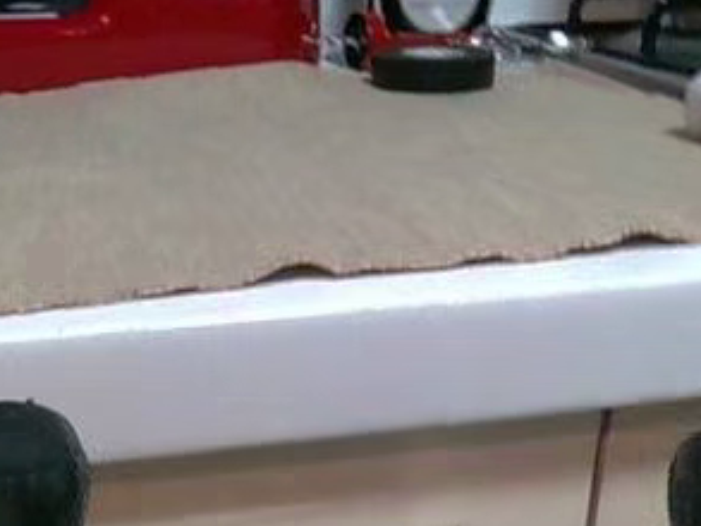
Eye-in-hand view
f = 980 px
How far does the beige mat @ <202, 180> lie from the point of view of this shot?
354mm
Distance of pixel <305, 264> from camera < 400mm? (Y/N)
Y
How far away from the viewer does pixel <584, 357> sit?
264mm
What's the camera depth reading for pixel <692, 297>?
272mm
